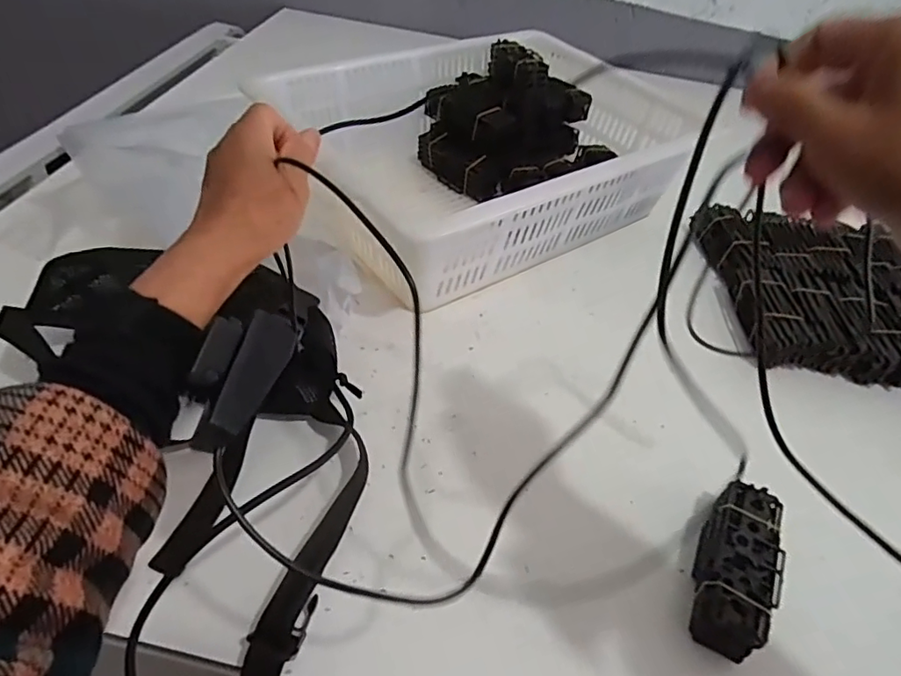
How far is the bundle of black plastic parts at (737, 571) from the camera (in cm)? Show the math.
Endpoints: (752, 484), (723, 656)
True span ~ 13.0 cm
Apparent span = sqrt((752 - 723)**2 + (656 - 484)**2) = 174 px
Focal length ~ 570 px
Distance from the camera = focal length * true span / apparent span = 570 * 13.0 / 174 = 42.6 cm
